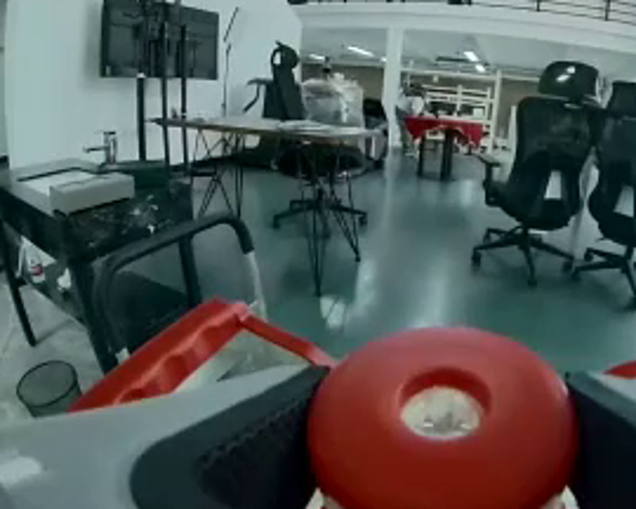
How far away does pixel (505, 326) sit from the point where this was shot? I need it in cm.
Somewhere near 140.2 centimeters.
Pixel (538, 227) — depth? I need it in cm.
Looks like 162.5 centimeters.
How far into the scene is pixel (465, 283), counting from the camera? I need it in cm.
175.5 centimeters, roughly.
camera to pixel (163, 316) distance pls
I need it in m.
The camera is 1.483 meters from pixel (163, 316).
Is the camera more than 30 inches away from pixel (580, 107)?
yep
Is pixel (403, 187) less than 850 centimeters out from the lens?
yep
